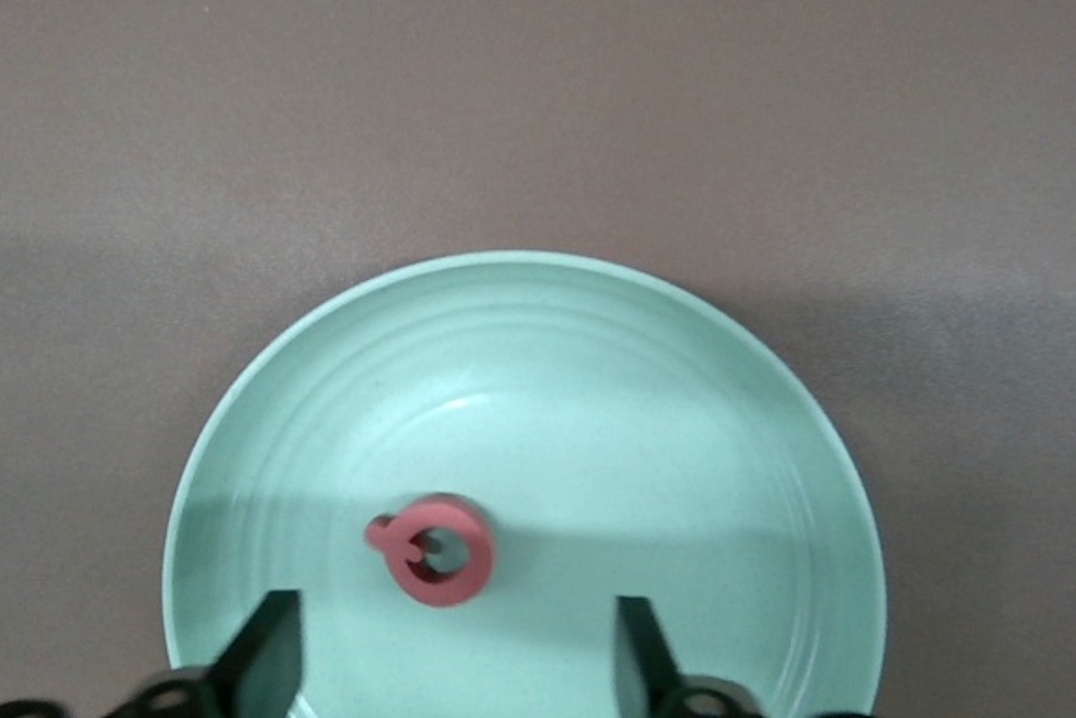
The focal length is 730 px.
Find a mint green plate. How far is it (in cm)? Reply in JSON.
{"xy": [641, 452], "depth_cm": 21.5}
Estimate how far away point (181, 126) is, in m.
0.22
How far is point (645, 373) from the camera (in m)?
0.21
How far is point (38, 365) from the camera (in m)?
0.23
